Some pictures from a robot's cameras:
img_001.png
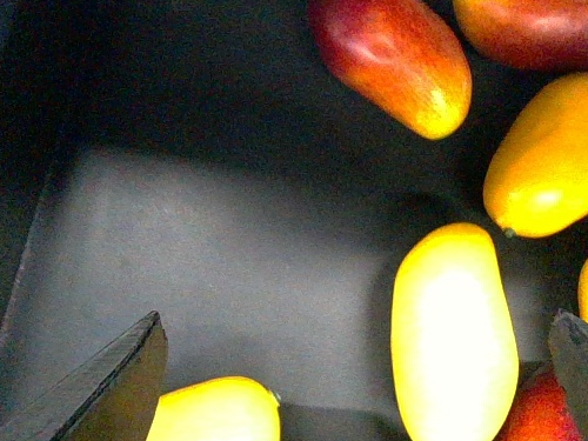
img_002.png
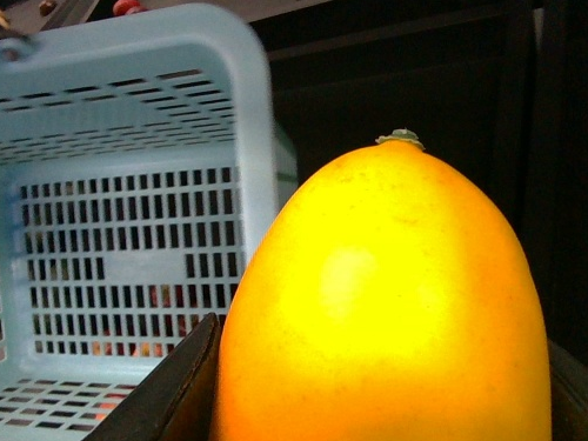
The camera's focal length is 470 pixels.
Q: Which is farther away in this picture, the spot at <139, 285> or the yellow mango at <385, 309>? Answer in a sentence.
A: The more distant is the spot at <139, 285>.
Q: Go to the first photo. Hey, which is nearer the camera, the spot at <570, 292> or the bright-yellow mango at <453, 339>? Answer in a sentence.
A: That would be the bright-yellow mango at <453, 339>.
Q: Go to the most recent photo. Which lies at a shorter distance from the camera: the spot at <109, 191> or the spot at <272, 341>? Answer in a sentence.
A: The spot at <272, 341> is closer.
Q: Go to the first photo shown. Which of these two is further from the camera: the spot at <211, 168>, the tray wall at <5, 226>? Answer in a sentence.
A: The spot at <211, 168> is the farther one.
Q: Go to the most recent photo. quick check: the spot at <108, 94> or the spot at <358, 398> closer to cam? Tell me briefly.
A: Looks like the spot at <358, 398>.
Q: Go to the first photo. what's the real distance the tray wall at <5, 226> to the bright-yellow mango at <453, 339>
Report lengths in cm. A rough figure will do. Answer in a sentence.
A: It comes to 23 cm.
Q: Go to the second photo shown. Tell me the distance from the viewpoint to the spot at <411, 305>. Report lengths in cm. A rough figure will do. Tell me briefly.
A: Maybe 7 cm.
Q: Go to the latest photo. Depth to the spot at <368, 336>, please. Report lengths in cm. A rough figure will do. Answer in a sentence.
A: I'd say 6 cm.
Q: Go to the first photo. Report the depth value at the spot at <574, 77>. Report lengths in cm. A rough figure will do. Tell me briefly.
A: Roughly 26 cm from the viewpoint.
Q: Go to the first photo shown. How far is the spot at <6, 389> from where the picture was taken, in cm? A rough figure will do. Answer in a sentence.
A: I'd say 25 cm.
